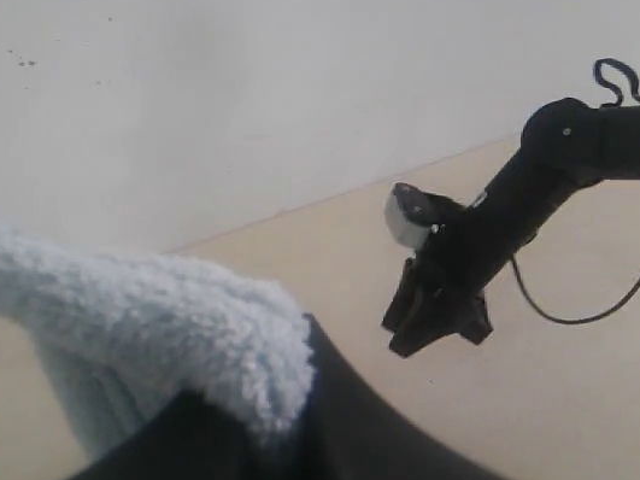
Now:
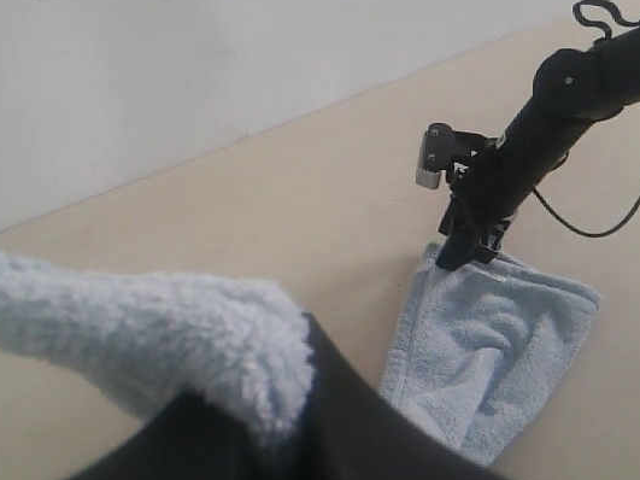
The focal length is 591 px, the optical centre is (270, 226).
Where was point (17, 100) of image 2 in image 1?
[71, 176]
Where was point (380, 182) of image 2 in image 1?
hidden
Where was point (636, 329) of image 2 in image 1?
out of view
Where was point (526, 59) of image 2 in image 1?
hidden
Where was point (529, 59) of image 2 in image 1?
hidden
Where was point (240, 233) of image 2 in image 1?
hidden
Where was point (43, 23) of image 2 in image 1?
[103, 108]
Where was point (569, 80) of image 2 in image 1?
moved
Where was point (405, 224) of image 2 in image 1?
hidden
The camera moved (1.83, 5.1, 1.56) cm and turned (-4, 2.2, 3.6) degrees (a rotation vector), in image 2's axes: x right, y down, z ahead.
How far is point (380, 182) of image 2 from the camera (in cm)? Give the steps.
In image 1: hidden, so can't triangulate
Depth by eye ~ 79.1 cm
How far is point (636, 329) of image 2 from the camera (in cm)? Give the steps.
In image 1: out of view, so can't triangulate
Depth by eye ~ 60.0 cm
